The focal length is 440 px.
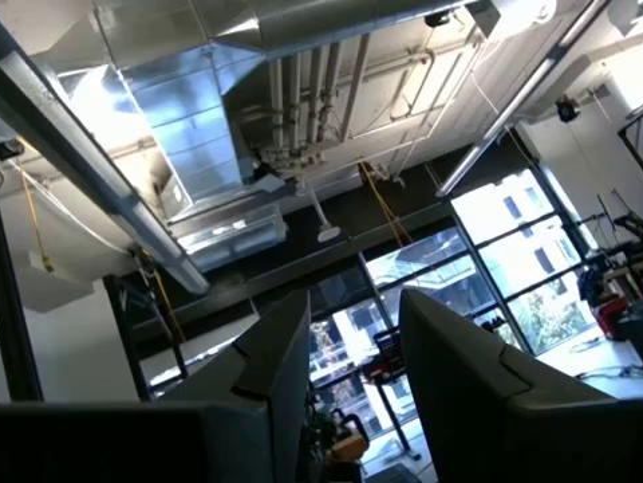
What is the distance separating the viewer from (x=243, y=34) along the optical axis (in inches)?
76.74

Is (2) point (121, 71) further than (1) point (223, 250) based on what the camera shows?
No

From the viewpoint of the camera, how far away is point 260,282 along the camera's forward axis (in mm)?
4654

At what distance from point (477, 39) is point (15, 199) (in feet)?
11.77

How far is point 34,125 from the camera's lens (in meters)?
1.62

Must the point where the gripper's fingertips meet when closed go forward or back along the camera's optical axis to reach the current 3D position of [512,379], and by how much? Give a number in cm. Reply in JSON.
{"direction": "back", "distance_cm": 4.4}

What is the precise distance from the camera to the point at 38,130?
164.8cm

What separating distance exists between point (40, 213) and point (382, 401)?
3.31 metres

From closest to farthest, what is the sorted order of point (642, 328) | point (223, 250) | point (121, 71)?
point (121, 71), point (642, 328), point (223, 250)

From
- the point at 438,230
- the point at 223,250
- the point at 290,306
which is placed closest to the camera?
the point at 290,306

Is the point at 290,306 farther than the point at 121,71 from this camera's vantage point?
No

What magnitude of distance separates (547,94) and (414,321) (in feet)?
17.59

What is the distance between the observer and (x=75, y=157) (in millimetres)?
1868

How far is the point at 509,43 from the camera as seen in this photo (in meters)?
3.62

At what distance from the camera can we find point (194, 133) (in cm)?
248.6

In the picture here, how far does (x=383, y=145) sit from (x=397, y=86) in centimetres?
83.5

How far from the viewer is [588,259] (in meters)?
4.54

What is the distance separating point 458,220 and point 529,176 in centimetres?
104.7

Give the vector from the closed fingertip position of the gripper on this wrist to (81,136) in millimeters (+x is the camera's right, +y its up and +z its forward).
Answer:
(-1019, 459, 1720)

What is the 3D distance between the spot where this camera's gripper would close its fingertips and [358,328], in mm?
4515

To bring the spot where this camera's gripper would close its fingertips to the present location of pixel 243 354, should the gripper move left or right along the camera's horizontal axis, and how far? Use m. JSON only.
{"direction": "left", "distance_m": 0.024}

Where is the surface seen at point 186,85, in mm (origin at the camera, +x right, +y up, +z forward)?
(-647, 750, 2101)

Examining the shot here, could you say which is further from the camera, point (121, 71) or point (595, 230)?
point (595, 230)

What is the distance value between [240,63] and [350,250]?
2.97 meters

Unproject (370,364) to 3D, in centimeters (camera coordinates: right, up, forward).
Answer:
(47.9, -120.0, 428.8)

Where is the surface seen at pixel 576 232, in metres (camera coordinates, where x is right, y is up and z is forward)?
(2.740, 0.094, 4.653)

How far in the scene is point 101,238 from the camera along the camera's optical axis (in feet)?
12.06
